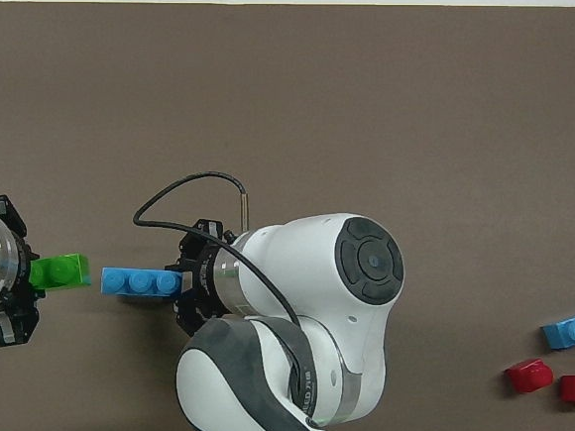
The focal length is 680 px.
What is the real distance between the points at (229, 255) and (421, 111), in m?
0.413
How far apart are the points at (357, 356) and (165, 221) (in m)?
0.403
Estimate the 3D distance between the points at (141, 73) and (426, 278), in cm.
45.4
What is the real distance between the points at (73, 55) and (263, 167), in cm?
29.0
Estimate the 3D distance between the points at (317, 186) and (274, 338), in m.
0.407
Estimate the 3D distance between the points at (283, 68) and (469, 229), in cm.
31.8
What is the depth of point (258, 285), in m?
0.594
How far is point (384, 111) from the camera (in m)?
0.885
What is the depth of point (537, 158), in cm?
87.9
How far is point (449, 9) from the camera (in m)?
0.897
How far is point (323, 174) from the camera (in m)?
0.877
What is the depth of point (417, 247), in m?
0.867
